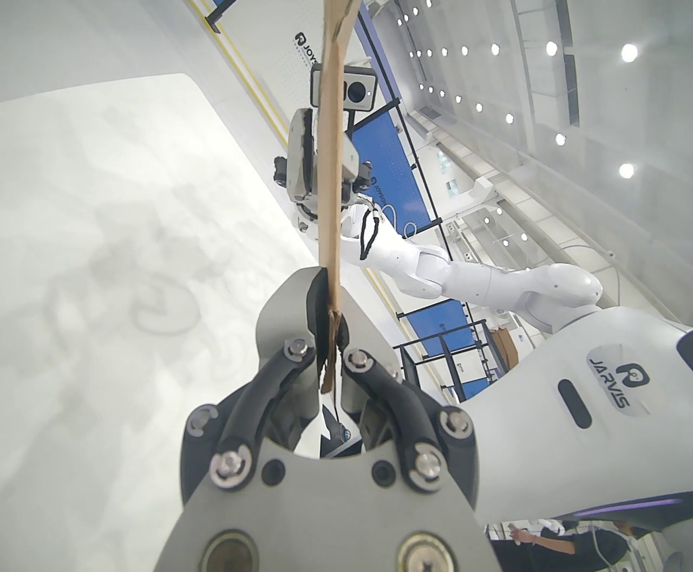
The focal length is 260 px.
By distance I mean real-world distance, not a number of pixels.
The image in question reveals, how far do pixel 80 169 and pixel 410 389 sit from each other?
367mm

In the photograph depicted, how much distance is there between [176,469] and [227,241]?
0.320 m

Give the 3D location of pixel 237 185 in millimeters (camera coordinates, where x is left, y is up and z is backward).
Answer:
(189, 212, -518)

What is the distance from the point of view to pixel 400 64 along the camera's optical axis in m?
5.585

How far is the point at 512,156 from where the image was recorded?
475.5cm

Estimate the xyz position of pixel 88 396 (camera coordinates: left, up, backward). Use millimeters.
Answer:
(198, -86, -198)

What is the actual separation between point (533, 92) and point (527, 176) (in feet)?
4.452

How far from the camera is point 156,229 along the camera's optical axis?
314 millimetres

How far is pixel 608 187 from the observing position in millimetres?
3329

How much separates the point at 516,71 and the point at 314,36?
3.705 meters

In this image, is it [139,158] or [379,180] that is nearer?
[139,158]

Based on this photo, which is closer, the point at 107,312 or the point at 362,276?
the point at 107,312

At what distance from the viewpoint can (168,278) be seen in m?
0.308

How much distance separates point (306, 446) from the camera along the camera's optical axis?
43.2cm

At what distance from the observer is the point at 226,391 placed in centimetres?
32.7

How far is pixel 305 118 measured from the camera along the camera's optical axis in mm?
182

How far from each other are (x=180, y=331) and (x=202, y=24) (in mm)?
2960

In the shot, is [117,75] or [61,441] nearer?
[61,441]

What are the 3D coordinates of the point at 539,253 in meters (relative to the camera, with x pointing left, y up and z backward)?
(-3.884, 0.681, -4.679)

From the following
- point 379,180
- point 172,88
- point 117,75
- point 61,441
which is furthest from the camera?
point 379,180

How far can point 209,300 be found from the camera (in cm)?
35.3

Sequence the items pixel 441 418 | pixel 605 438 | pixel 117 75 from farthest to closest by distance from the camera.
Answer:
pixel 117 75
pixel 605 438
pixel 441 418

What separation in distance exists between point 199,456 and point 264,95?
3178 mm
